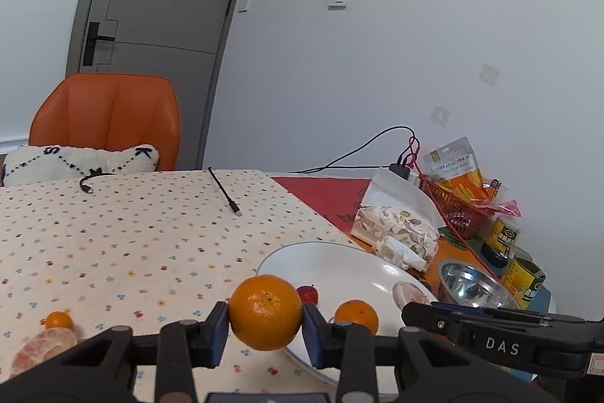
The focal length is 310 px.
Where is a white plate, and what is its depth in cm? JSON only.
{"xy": [343, 272], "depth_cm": 34.5}
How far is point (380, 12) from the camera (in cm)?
80.2
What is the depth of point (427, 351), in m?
0.08
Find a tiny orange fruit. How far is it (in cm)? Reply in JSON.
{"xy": [264, 306], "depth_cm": 14.0}
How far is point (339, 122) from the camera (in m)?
1.04
